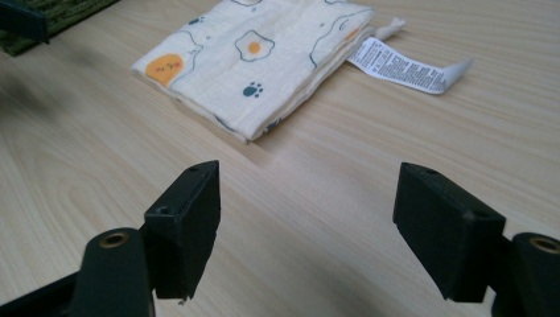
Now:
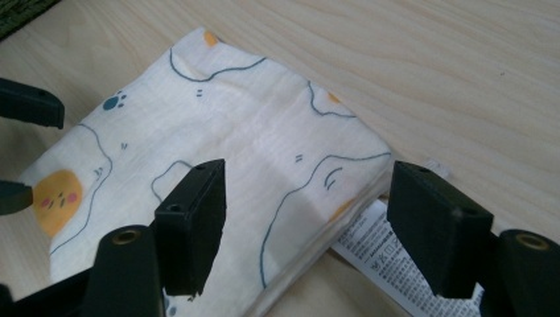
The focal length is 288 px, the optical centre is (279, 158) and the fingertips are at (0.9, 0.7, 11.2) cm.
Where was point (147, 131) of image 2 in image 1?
[222, 29]
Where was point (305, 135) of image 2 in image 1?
[324, 14]
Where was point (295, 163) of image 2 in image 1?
[320, 26]
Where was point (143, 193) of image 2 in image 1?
[227, 52]
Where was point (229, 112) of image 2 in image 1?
[277, 9]
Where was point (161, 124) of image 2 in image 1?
[231, 25]
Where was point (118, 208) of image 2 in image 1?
[210, 62]
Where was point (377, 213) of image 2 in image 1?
[370, 42]
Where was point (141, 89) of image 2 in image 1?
[214, 13]
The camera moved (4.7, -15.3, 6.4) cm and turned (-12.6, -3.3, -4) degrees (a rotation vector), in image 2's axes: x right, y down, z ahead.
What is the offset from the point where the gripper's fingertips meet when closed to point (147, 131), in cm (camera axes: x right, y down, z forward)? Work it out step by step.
In image 1: (222, 29)
Lens distortion: small
With the camera's turn undone = (222, 29) rotated by (12.6, 3.3, 4) degrees = (245, -59)
Parallax in y = -59 - 131 = -190 px
Pixels from centre = -59 - 158 = -217 px
Depth = (focal length · move down - pixels from centre · move ahead) / parallax = (288 · (-15.3) - (-217) · 6.4) / (-190) = (-4406.4 - (-1388.8)) / (-190) = -3017.6 / (-190) = 15.9 cm
Right of the camera = (x - centre x) · depth / focal length = (147 - 279) · 15.9 / 288 = -7.3 cm
Down from the camera = (y - centre y) · depth / focal length = (131 - 158) · 15.9 / 288 = -1.5 cm
From the fingertips = (right, down, depth) - fingertips = (-7.3, -1.5, 15.9) - (0.9, 0.7, 11.2) = (-8.2, -2.2, 4.7) cm
Between the fingers? no
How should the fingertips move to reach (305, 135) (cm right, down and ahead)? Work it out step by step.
In image 1: (324, 14)
Lens distortion: small
With the camera's turn undone = (324, 14) rotated by (12.6, 3.3, 4) degrees = (364, -74)
Parallax in y = -74 - 135 = -209 px
Pixels from centre = -74 - 158 = -232 px
Depth = (focal length · move down - pixels from centre · move ahead) / parallax = (288 · (-15.3) - (-232) · 6.4) / (-209) = (-4406.4 - (-1484.8)) / (-209) = -2921.6 / (-209) = 14.0 cm
Right of the camera = (x - centre x) · depth / focal length = (305 - 279) · 14.0 / 288 = 1.3 cm
Down from the camera = (y - centre y) · depth / focal length = (135 - 158) · 14.0 / 288 = -1.1 cm
From the fingertips = (right, down, depth) - fingertips = (1.3, -1.1, 14.0) - (0.9, 0.7, 11.2) = (0.4, -1.8, 2.8) cm
Between the fingers? no
